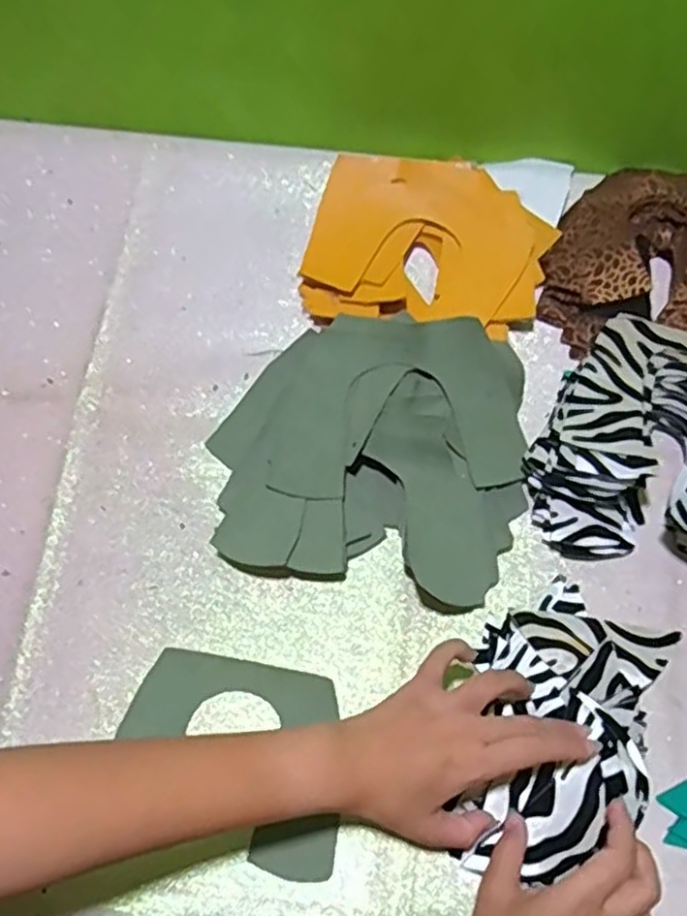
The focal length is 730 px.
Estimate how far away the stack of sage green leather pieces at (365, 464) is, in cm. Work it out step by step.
Edge pixels: (205, 446), (526, 446)
True size ≈ 23.0 cm
Apparent size = 526 - 205 = 321 px
Depth = focal length * true size / apparent size = 730 * 23.0 / 321 = 52.3 cm
